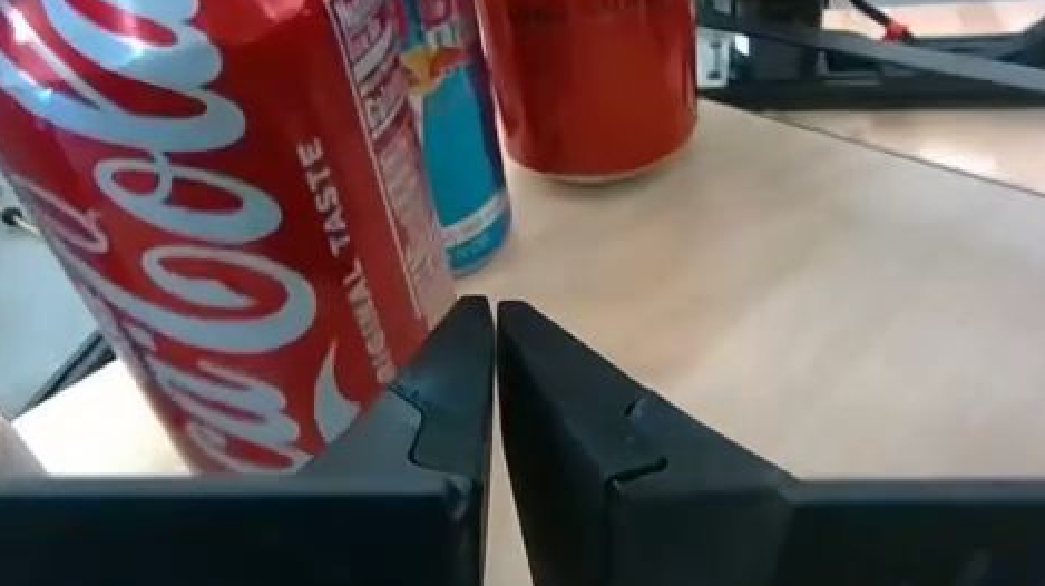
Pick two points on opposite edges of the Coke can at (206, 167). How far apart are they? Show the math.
True size ≈ 6.5 cm
Opposite edges: (44, 237), (404, 82)
Apparent size = sqrt((404 - 44)^2 + (237 - 82)^2) = 392 px
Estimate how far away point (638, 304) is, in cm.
18.7
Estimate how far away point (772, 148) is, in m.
0.231
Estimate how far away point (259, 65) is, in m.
0.103
